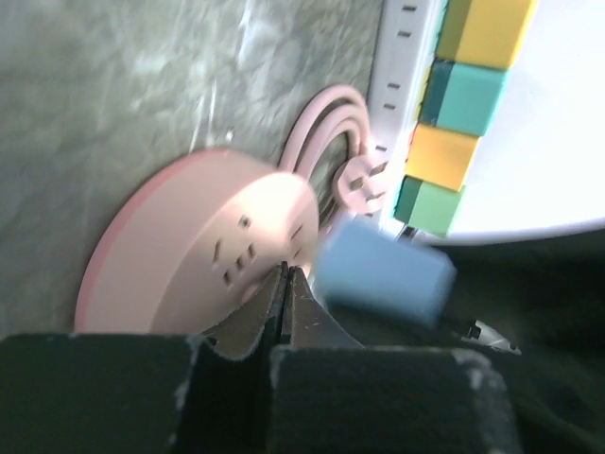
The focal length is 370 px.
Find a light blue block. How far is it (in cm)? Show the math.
Pixel: (364, 270)
Opposite edges: (368, 309), (397, 240)
Span in the image = √((397 − 368)² + (309 − 240)²) = 75 px
Actual span ≈ 2.7 cm
Depth = focal length × actual span / span in the image = 370 × 2.7 / 75 = 13.3 cm
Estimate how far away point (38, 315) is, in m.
0.099
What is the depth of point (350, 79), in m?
0.210
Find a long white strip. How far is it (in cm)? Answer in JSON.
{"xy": [408, 30], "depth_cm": 20.8}
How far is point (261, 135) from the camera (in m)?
0.156
